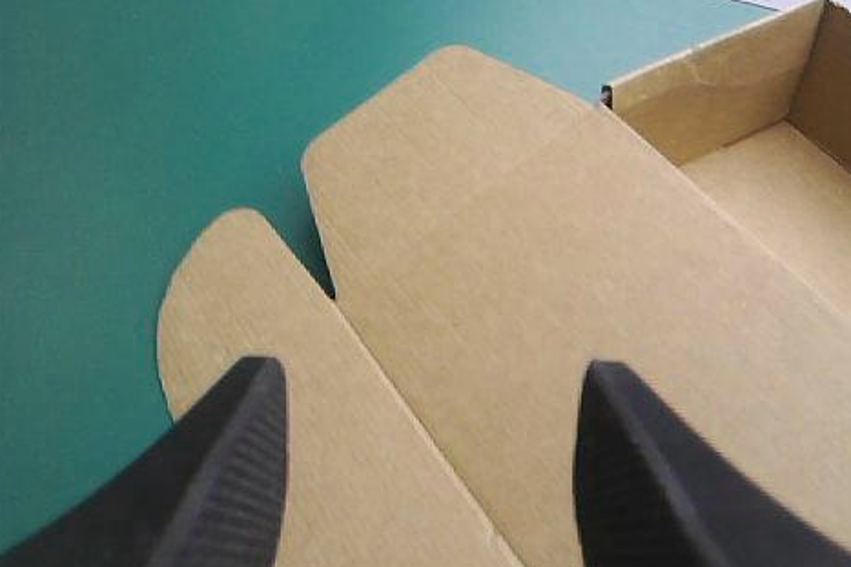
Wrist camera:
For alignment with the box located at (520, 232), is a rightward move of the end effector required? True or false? true
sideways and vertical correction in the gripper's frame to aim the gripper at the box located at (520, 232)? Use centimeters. 5 right, then 12 down
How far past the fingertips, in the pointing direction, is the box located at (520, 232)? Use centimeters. 35
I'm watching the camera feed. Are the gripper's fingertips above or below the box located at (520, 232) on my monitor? below
